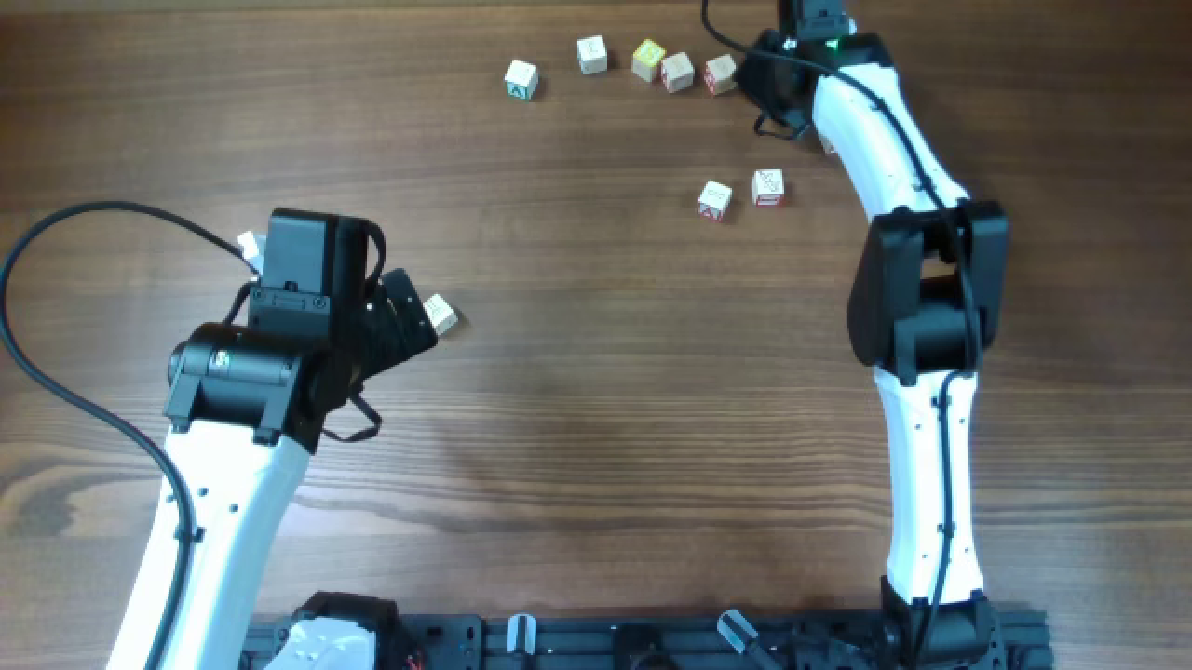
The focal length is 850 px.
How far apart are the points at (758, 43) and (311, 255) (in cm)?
58.4
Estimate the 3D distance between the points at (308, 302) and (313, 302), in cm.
0.3
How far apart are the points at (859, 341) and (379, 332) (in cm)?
37.4
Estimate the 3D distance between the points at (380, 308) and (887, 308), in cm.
37.5
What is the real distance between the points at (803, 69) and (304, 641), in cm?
62.1
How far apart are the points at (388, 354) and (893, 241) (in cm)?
37.8
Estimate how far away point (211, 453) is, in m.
0.442
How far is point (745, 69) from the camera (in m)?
0.909
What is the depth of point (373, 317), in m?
0.642
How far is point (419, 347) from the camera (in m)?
0.669
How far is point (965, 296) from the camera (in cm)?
62.1
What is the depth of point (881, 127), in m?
0.671
